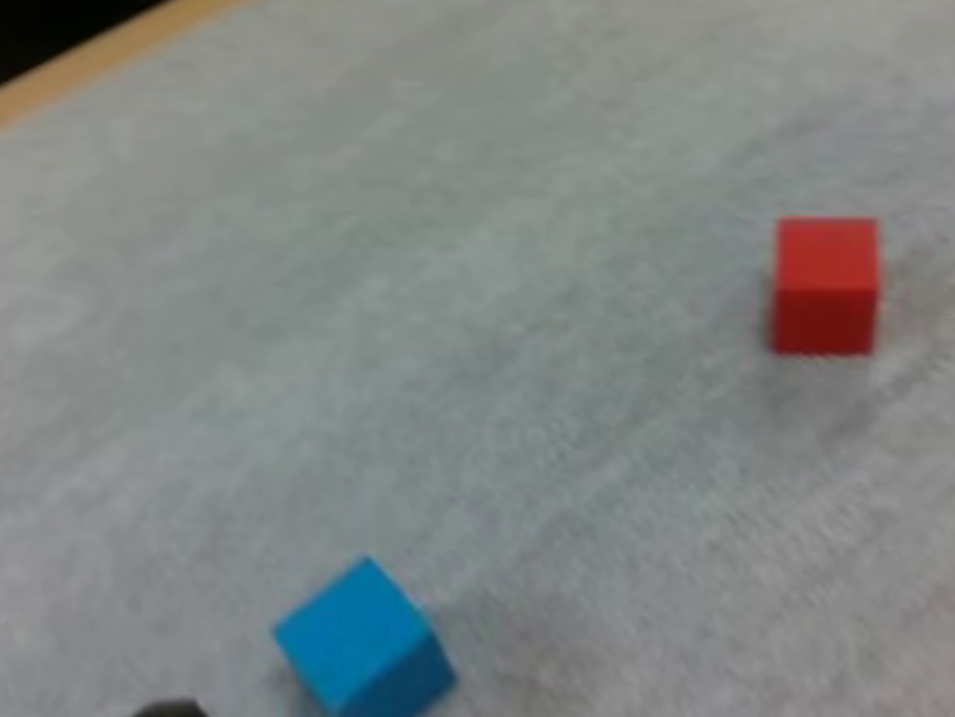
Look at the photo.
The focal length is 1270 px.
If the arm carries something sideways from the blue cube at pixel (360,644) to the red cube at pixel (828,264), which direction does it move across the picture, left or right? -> right
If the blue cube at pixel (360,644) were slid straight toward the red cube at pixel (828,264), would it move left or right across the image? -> right
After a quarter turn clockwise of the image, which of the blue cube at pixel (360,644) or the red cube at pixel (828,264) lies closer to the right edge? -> the red cube
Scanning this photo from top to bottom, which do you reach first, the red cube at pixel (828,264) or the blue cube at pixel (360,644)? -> the red cube
